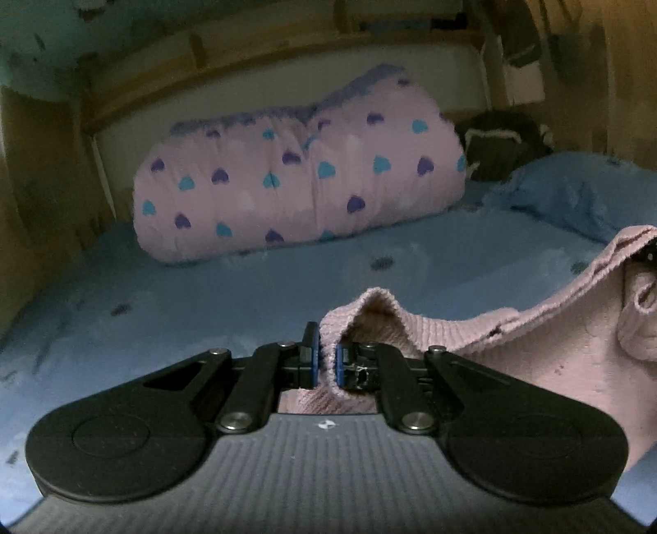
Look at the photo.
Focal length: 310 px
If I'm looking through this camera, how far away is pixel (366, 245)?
0.651 m.
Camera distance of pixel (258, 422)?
0.061 m.
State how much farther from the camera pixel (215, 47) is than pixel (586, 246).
0.558 m.
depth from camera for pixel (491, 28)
0.897 m.
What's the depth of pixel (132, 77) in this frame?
0.969 m.
